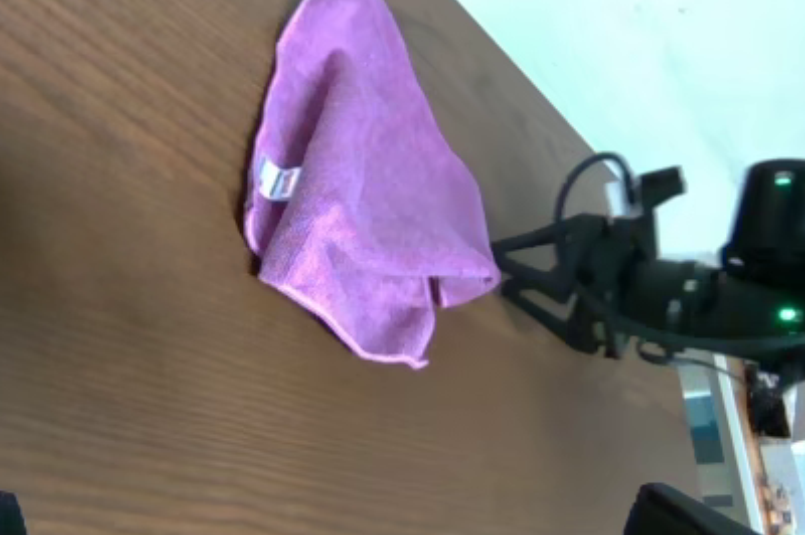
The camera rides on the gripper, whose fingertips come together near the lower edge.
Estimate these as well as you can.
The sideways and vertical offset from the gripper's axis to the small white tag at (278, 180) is 2 centimeters to the left and 3 centimeters down.
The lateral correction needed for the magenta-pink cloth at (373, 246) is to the right.
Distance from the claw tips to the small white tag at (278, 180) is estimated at 29 centimeters.
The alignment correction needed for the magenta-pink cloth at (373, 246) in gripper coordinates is 3 centimeters to the right and 7 centimeters down.
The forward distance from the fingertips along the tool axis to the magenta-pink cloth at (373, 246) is 27 centimeters.
